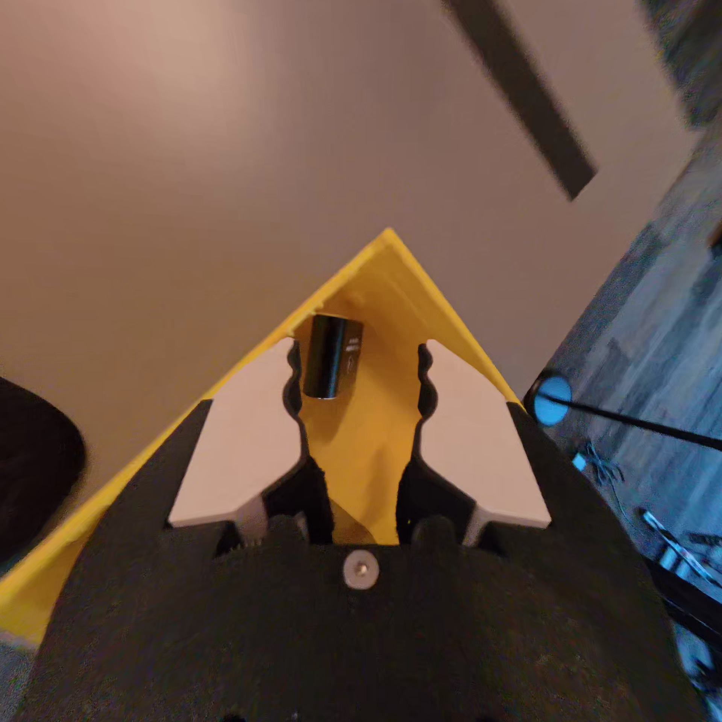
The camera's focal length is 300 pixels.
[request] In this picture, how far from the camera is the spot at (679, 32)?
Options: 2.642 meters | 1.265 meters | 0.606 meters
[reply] 1.265 meters
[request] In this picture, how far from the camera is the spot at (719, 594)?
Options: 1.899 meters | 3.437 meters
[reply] 1.899 meters
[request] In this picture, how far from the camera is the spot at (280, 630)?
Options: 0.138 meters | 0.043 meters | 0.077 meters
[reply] 0.043 meters
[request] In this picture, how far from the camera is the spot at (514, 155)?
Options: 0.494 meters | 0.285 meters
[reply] 0.285 meters
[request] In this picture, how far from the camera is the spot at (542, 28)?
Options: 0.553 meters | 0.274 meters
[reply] 0.274 meters
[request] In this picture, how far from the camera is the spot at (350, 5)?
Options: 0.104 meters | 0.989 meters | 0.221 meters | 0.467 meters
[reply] 0.221 meters
